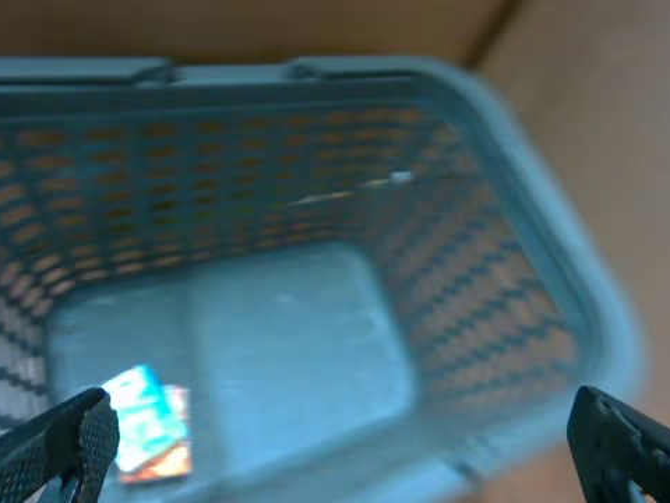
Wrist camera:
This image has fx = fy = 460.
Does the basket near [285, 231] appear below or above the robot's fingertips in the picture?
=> above
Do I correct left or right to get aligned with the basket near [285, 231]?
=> left
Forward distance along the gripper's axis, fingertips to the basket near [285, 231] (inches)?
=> 15.3
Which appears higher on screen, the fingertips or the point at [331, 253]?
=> the point at [331, 253]
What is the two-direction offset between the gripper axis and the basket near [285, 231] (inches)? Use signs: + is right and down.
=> -2.6, 5.0
